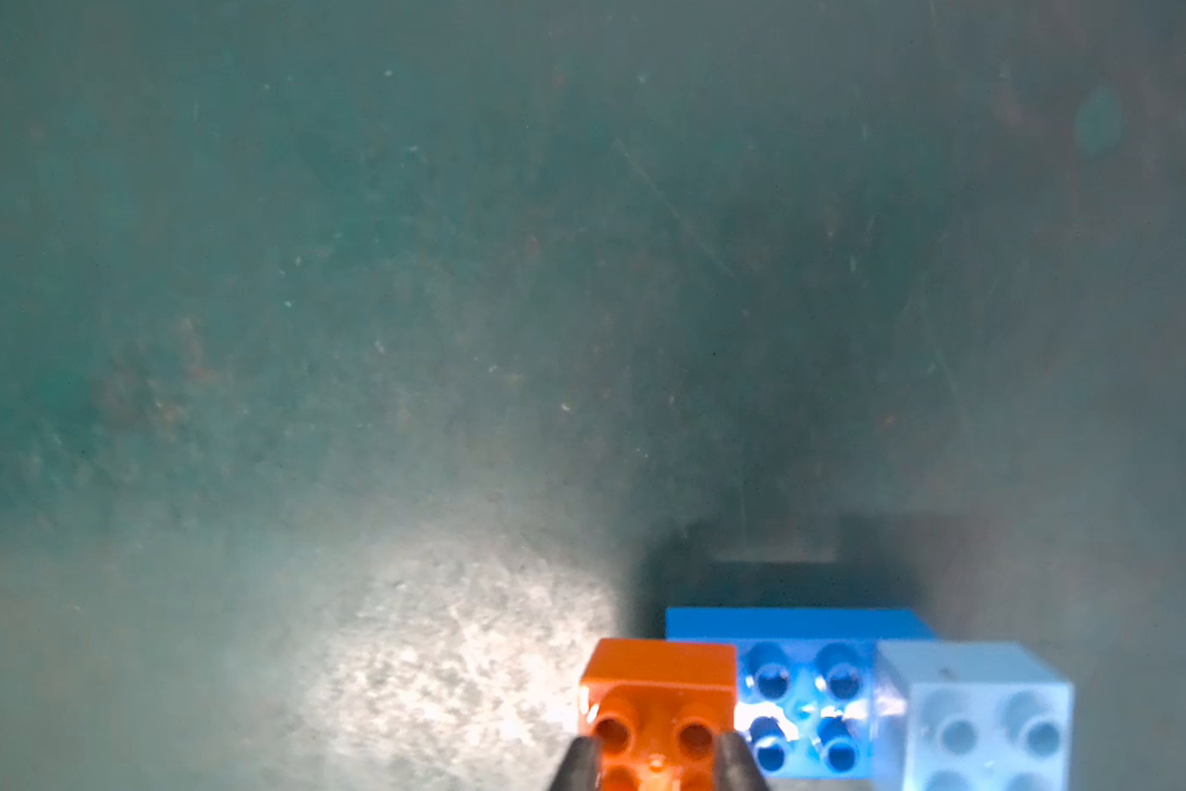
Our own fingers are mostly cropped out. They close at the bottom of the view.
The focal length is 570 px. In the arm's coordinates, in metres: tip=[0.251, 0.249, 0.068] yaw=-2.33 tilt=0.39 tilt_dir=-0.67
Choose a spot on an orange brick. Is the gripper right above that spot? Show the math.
Orange brick: at (657, 680)
Where the gripper would land: (640, 729)
Gap right in the picture ≈ 0.003 m
Gap up in the picture ≈ 0.008 m
Picture right, in the arm's axes = (cos(yaw), sin(yaw)) = (cos(-2.33), sin(-2.33)) = (-0.688, -0.725)
Picture up, in the arm's axes = (-sin(yaw), cos(yaw)) = (0.725, -0.688)
Move = gap right × picture right + gap up × picture up = 0.003 × (-0.688, -0.725) + 0.008 × (0.725, -0.688) = (0.004, -0.008) m
Goal = tip + move = (0.251, 0.249) + (0.004, -0.008) = (0.255, 0.241) m
Length of the move = √(0.004² + (-0.008)²) = 0.009 m
Lined up (within 0.02 m)? 0.009 < 0.02, so yes
